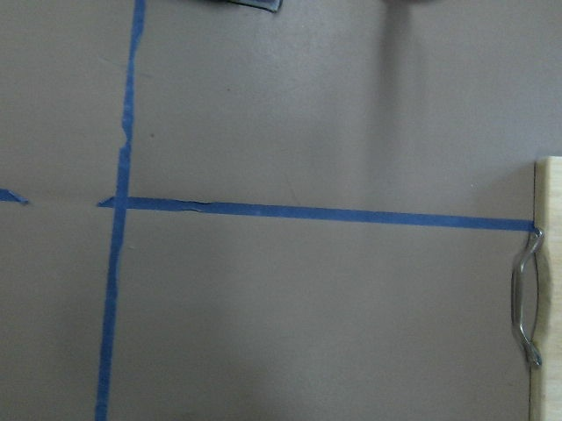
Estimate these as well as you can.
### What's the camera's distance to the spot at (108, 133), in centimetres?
In camera coordinates, the spot at (108, 133) has a depth of 33.8 centimetres.

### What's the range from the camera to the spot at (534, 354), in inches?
The spot at (534, 354) has a depth from the camera of 13.4 inches.

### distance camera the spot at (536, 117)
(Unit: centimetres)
The distance between the lens and the spot at (536, 117) is 36.1 centimetres.

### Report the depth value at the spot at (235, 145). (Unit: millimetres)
Along the camera's viewing axis, the spot at (235, 145) is 344 millimetres out.

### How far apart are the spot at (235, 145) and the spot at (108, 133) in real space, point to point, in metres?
The distance separating the spot at (235, 145) and the spot at (108, 133) is roughly 0.106 metres.

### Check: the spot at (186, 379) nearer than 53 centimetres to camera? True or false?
true

